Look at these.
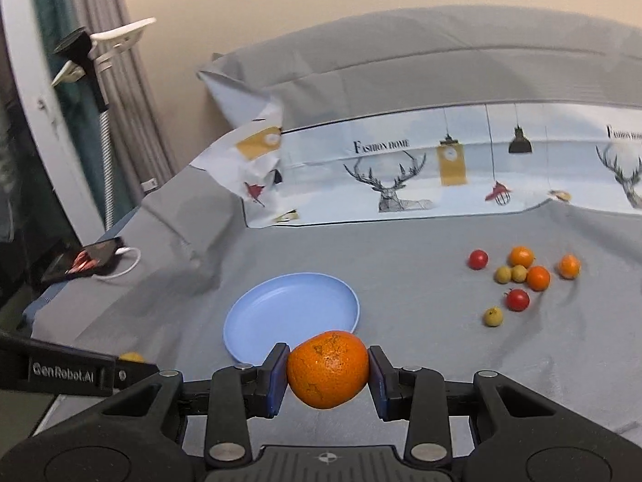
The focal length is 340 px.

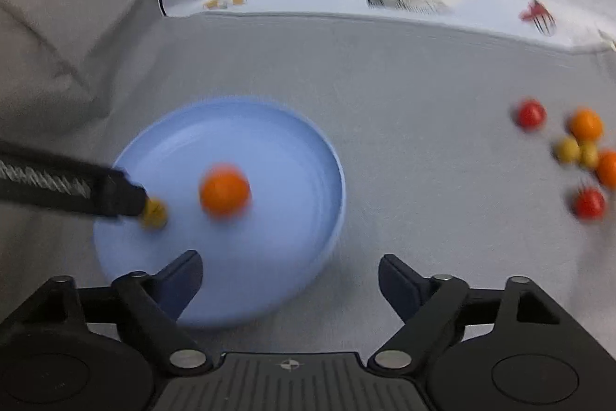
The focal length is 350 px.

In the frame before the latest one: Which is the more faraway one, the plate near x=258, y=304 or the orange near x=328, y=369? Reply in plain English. The plate is the more distant one.
